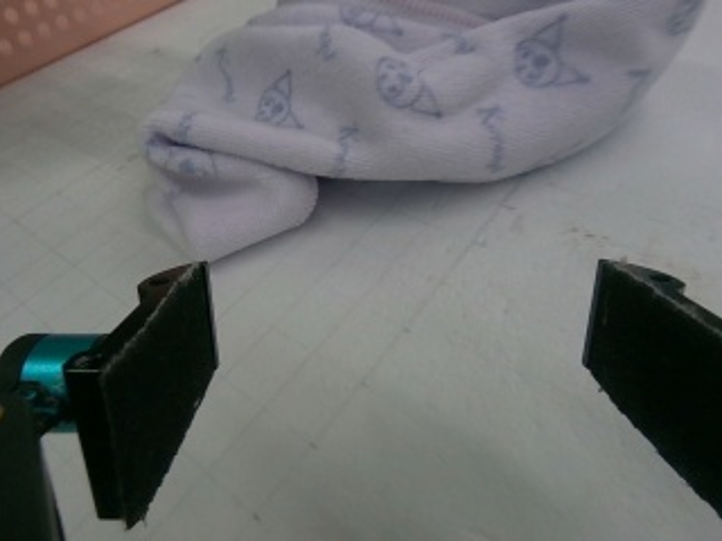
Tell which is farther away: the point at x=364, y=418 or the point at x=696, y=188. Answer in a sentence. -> Of the point at x=364, y=418 and the point at x=696, y=188, the camera is farther from the point at x=696, y=188.
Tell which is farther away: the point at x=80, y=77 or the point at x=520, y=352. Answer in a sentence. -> Of the point at x=80, y=77 and the point at x=520, y=352, the camera is farther from the point at x=80, y=77.
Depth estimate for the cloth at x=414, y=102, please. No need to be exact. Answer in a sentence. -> From where the picture was taken, the cloth at x=414, y=102 is about 0.19 meters away.
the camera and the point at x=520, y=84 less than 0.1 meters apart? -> No.
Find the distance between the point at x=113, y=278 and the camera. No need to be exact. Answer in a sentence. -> The estimated depth of the point at x=113, y=278 from the camera is 0.20 meters.
